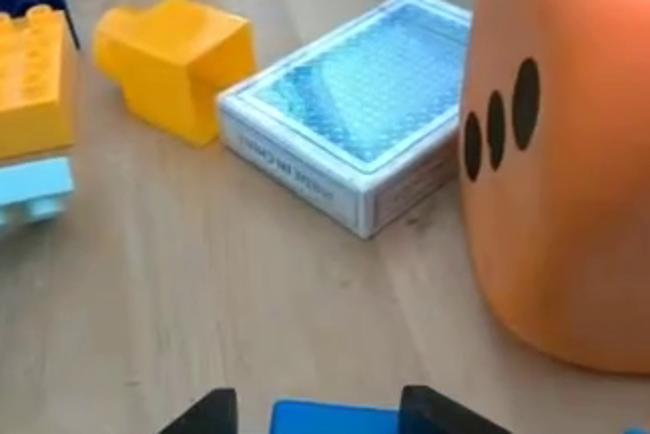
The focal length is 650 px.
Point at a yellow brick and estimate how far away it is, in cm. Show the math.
Pixel: (173, 47)
Edge pixels: (141, 118), (198, 3)
Size in the image = √((198 - 141)² + (118 - 3)²) = 128 px
Real size ≈ 4.3 cm
Distance from the camera = focal length · real size / size in the image = 650 · 4.3 / 128 = 21.8 cm
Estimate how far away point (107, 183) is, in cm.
21.3
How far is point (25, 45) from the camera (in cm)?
23.5
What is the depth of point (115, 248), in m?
0.19
